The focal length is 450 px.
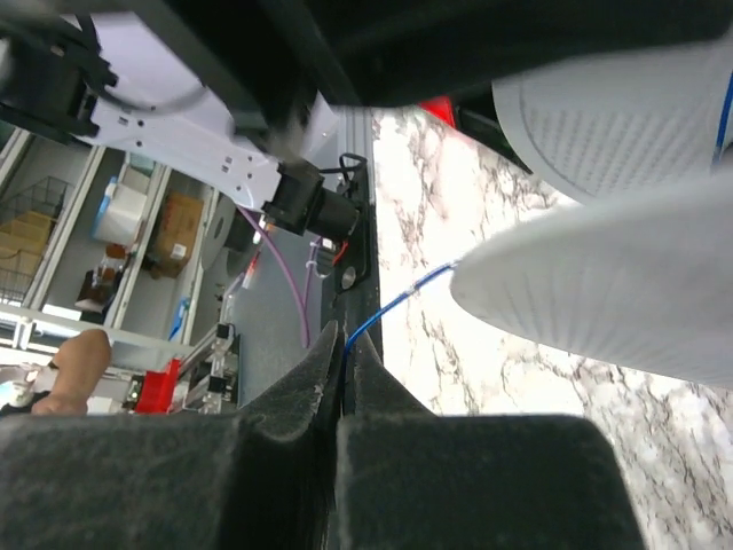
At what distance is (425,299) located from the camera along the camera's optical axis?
45.7 cm

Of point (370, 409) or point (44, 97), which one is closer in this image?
point (370, 409)

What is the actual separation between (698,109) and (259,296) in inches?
32.25

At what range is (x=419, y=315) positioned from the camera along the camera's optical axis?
0.456 metres

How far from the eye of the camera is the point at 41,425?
33 millimetres

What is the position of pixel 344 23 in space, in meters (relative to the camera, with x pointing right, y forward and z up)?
(-0.005, 0.092, 0.053)

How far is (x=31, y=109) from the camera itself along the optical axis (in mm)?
361

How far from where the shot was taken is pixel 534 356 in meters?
0.333

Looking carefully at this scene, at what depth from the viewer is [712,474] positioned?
226mm

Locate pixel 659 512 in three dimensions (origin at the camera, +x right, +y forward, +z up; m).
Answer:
(0.156, 0.240, -0.127)

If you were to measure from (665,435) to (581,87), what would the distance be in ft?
0.735

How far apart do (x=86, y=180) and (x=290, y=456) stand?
268.7 centimetres

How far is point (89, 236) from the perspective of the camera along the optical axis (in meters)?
2.292

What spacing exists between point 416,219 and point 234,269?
0.643 meters

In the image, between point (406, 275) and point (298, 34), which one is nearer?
point (298, 34)

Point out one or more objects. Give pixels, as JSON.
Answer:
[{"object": "wire", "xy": [393, 305]}]

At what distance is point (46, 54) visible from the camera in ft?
1.185

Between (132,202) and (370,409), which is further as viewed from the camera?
(132,202)
